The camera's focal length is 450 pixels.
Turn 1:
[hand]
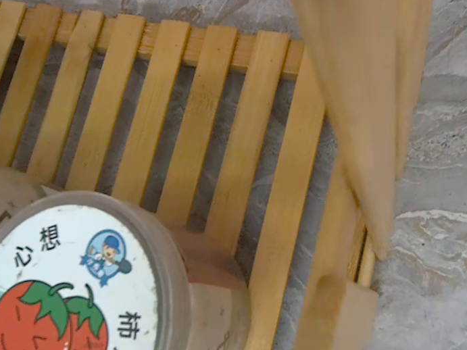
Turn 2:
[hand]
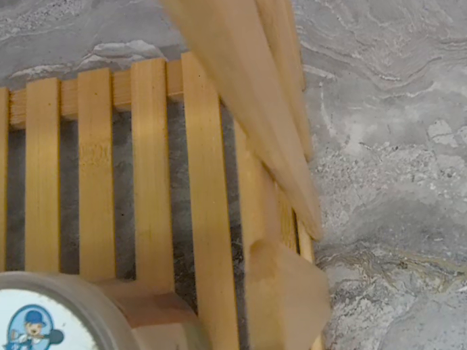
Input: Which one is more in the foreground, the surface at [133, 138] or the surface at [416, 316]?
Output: the surface at [416, 316]
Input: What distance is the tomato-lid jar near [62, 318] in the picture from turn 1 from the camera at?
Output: 6.1 in
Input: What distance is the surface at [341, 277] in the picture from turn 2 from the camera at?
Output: 9.1 in
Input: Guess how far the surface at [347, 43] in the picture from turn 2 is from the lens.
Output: 10.3 in
